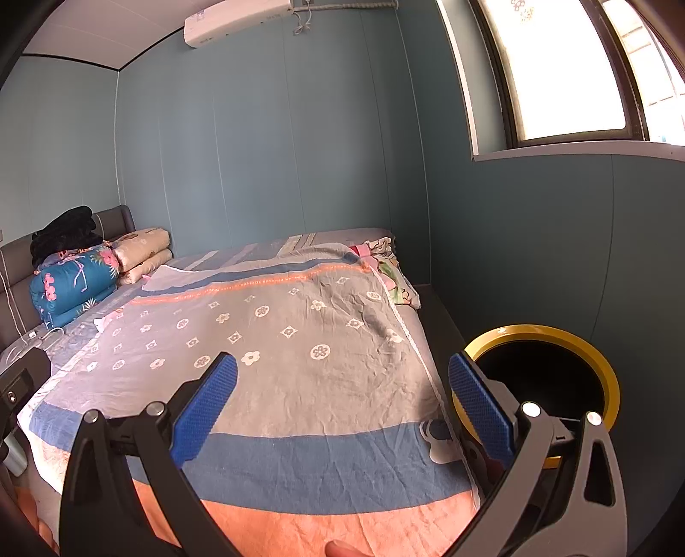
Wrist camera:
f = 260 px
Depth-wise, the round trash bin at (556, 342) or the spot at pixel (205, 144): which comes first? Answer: round trash bin at (556, 342)
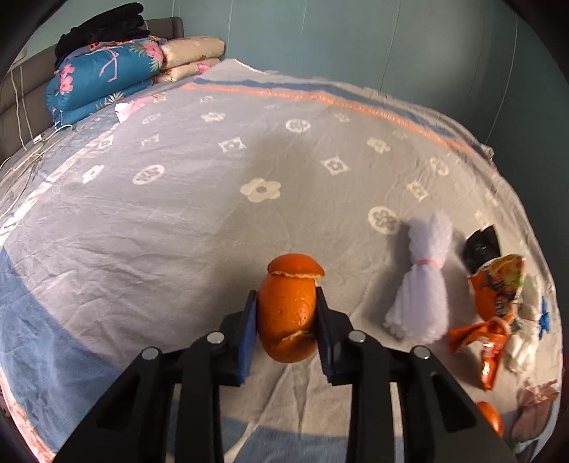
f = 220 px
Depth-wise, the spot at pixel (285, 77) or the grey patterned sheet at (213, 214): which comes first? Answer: grey patterned sheet at (213, 214)
